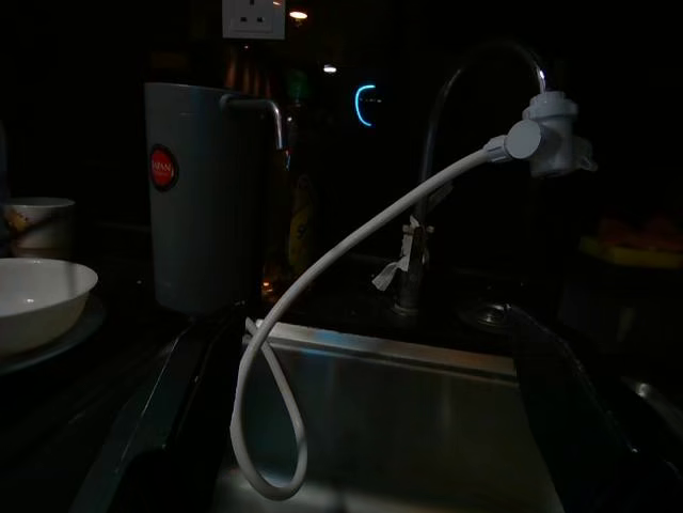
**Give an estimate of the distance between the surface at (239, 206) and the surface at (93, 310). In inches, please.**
Measured in 3D, the distance from the surface at (239, 206) to the surface at (93, 310) is 6.9 in.

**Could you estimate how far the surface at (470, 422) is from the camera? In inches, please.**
Relative to the camera, the surface at (470, 422) sits at a depth of 18.5 in.

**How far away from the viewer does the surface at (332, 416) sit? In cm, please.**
The distance between the lens and the surface at (332, 416) is 49.7 cm.

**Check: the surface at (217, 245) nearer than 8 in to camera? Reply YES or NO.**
NO

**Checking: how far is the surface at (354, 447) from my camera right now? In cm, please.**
The surface at (354, 447) is at a depth of 50.0 cm.

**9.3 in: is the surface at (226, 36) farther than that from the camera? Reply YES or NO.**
YES

